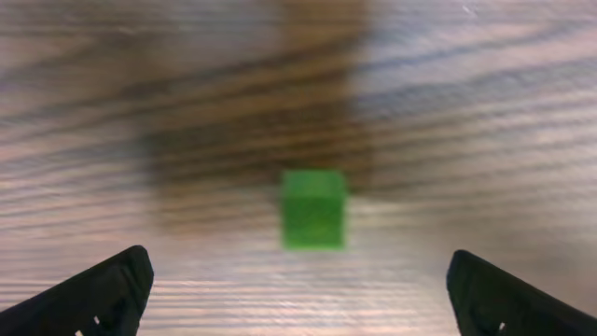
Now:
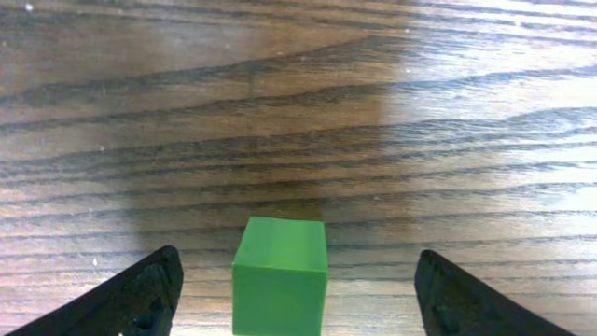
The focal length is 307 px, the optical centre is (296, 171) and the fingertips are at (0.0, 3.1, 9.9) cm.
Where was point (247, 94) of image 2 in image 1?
[278, 78]
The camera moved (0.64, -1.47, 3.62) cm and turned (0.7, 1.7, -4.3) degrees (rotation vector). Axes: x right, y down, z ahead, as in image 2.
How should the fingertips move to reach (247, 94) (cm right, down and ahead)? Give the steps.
Same point in image 1: (278, 78)
Lens distortion: small
With the camera's turn undone = (278, 78) rotated by (-0.7, -1.7, 4.3) degrees = (276, 80)
Disparity in x = 276 − 247 = 29 px
Pixels from centre = 276 − 296 = -20 px
Depth = (focal length × move right − pixels from centre × move ahead) / disparity = (307 × 0.64 − (-20) × 3.62) / 29 = (196.48 − (-72.4)) / 29 = 268.88 / 29 = 9.3 cm
Right of the camera = (x − centre x) × depth / focal length = (247 − 296) × 9.3 / 307 = -1.5 cm
Down from the camera = (y − centre y) × depth / focal length = (94 − 171) × 9.3 / 307 = -2.3 cm
Offset = (right, down, depth) − fingertips = (-1.5, -2.3, 9.3) − (0.0, 3.1, 9.9) = (-1.5, -5.4, -0.6) cm
Would closing now pinch that exact spot? no
